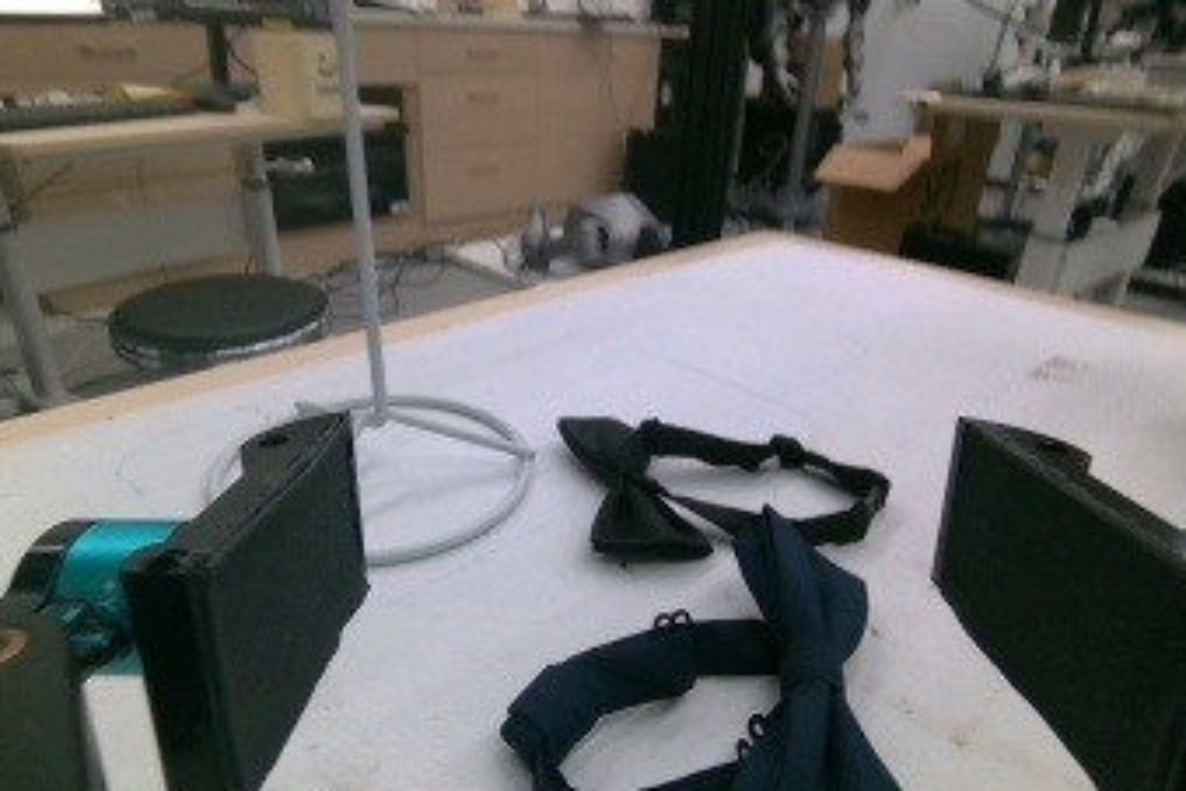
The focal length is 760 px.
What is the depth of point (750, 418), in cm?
39.7
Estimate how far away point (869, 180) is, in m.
2.134
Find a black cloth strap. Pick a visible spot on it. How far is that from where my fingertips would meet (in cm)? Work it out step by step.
Where the fingertips would meet: pixel (639, 469), depth ≈ 11.4 cm
Black cloth strap: pixel (806, 785), depth ≈ 17.6 cm
Forward = object depth − fingertip depth = 17.6 − 11.4 = 6.2 cm
Right of the fingertips ≈ 4.4 cm
Down from the fingertips ≈ 7.8 cm
Total distance = √(forward² + right² + down²) = √(6.2² + 4.4² + 7.8²) = 10.9 cm
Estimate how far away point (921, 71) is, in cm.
436.0
